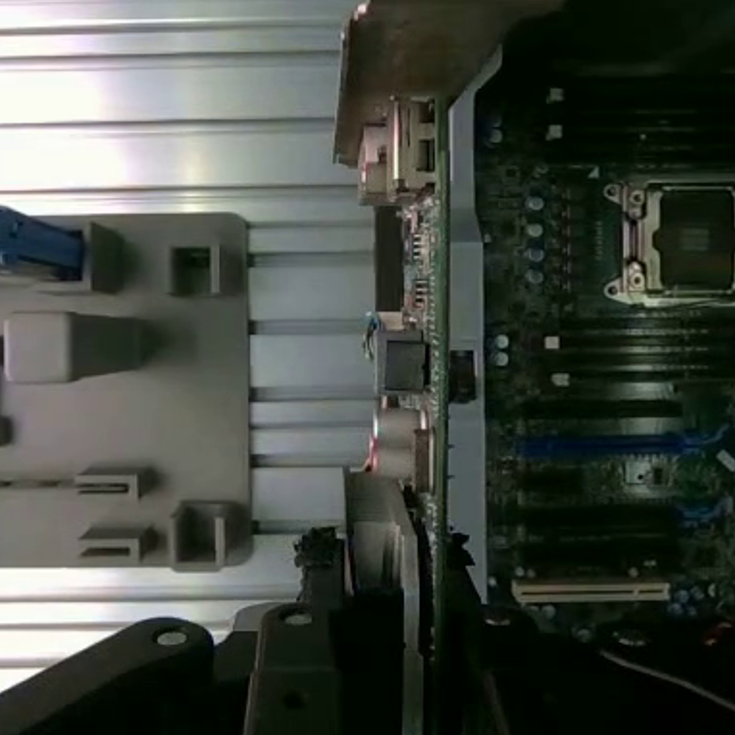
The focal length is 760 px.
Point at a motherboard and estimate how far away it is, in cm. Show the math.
Pixel: (712, 253)
Edge pixels: (712, 617), (715, 82)
Size in the image = √((715 − 712)² + (617 − 82)²) = 535 px
Physical size ≈ 30.5 cm
Distance from the camera = focal length × physical size / size in the image = 760 × 30.5 / 535 = 43.3 cm
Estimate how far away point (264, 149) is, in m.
0.45
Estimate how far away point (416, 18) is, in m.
0.10
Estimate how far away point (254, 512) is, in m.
0.45
